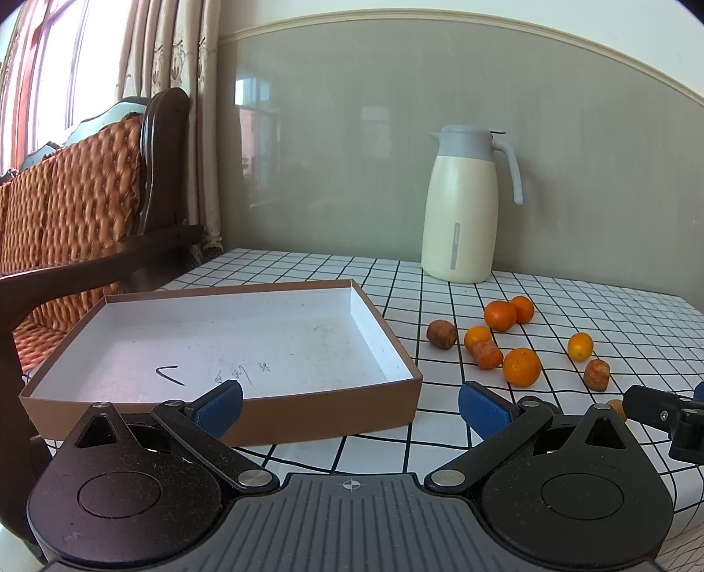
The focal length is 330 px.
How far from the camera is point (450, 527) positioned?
0.046 metres

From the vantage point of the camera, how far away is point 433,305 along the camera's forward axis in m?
0.462

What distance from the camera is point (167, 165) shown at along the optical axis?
59.1cm

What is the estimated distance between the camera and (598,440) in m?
0.073

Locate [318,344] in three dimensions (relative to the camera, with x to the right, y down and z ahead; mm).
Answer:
(-36, 43, 347)

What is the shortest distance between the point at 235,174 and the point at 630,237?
94.2 centimetres

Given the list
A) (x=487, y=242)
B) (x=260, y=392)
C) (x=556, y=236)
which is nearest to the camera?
(x=260, y=392)

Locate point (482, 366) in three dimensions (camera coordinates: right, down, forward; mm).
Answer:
(129, 62, 305)

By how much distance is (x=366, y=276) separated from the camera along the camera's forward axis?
56.3 centimetres

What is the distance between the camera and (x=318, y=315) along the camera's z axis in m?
0.403

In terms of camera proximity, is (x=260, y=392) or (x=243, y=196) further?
(x=243, y=196)

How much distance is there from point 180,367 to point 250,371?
0.075 m

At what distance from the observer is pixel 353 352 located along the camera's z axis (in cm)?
33.6

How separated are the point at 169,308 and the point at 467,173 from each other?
18.93 inches

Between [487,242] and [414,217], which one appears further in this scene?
[414,217]

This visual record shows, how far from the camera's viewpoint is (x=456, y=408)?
0.848 ft

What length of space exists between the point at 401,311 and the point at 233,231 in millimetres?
511

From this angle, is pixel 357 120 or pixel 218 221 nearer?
pixel 357 120

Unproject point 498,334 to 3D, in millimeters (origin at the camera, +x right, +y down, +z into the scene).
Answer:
(183, 38, 381)

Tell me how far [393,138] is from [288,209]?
0.909 feet

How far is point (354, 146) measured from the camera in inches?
24.68

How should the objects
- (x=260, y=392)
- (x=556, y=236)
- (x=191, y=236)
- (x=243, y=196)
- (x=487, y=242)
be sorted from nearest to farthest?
(x=260, y=392)
(x=487, y=242)
(x=556, y=236)
(x=191, y=236)
(x=243, y=196)

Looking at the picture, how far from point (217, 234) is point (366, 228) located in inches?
14.26
